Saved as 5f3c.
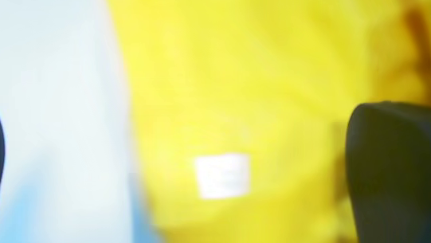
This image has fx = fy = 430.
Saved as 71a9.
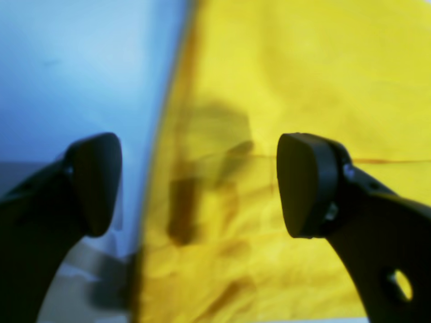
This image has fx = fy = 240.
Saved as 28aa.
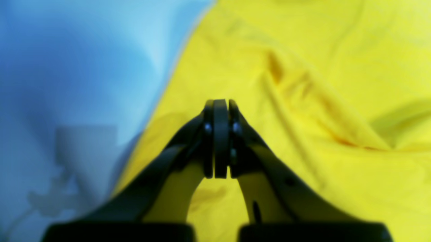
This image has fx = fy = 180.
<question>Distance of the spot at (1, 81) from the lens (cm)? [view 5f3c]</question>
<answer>Roughly 14.7 centimetres from the viewpoint.</answer>
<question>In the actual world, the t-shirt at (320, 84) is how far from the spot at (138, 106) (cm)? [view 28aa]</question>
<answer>roughly 18.0 centimetres</answer>
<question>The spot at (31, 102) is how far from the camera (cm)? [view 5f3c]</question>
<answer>Depth: 14.7 centimetres.</answer>
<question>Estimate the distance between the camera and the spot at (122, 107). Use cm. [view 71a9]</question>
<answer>Looks like 10.7 centimetres.</answer>
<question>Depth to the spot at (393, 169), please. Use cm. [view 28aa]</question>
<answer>It's roughly 20.9 centimetres from the lens.</answer>
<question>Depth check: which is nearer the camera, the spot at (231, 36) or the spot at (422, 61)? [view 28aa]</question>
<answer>The spot at (231, 36) is nearer the lens.</answer>
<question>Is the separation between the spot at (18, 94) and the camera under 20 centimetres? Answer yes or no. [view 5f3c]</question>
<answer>Yes.</answer>
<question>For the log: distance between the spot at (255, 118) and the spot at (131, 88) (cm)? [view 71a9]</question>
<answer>approx 6.3 centimetres</answer>
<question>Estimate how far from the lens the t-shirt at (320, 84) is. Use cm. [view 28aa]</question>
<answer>I'd estimate 18.6 centimetres.</answer>
